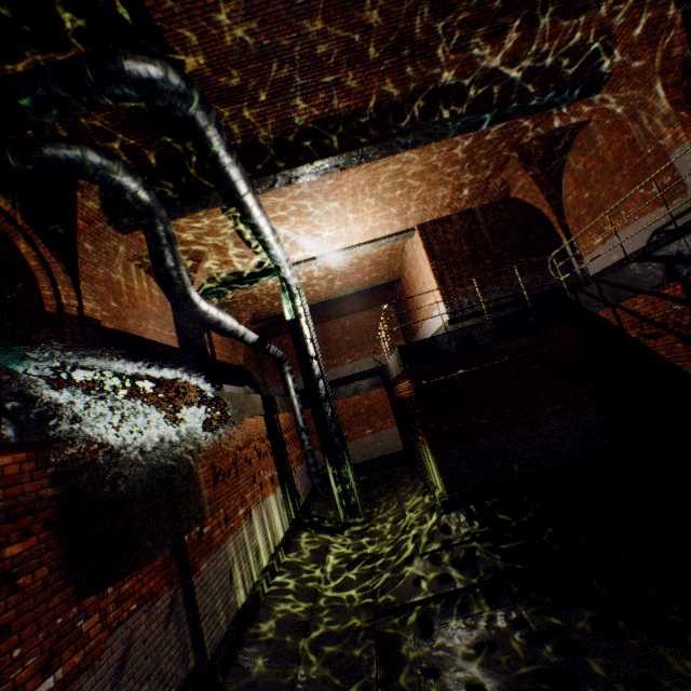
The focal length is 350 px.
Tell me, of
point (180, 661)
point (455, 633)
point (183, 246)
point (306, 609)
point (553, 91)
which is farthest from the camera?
point (183, 246)

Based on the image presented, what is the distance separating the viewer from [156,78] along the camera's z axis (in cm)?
508

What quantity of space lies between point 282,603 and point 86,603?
4579mm

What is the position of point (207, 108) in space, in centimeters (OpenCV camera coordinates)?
(-233, -402, 586)

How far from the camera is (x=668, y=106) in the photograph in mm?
7680

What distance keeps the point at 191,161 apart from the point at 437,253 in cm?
847

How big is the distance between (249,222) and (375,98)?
13.6ft

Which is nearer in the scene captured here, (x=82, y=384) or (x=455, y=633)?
(x=455, y=633)

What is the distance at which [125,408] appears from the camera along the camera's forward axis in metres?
5.80

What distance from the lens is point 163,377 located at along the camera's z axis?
412 inches

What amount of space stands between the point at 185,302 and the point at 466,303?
359 inches

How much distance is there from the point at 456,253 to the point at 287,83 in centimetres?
811

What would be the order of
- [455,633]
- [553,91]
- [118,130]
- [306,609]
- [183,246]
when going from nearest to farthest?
[455,633] → [118,130] → [306,609] → [553,91] → [183,246]

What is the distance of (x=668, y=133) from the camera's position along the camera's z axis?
791 cm

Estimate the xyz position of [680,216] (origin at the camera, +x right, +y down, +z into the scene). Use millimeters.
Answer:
(8157, -3139, 8406)

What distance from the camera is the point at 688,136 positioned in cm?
763

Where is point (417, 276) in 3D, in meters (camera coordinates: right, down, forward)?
(3.02, -2.89, 14.55)

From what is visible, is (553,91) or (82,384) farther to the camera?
(553,91)

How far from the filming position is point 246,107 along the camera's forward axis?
6617mm

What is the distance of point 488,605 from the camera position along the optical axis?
6.09 meters

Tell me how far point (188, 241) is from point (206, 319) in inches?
133

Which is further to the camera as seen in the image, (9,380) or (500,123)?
(500,123)

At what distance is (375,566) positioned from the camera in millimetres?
8414
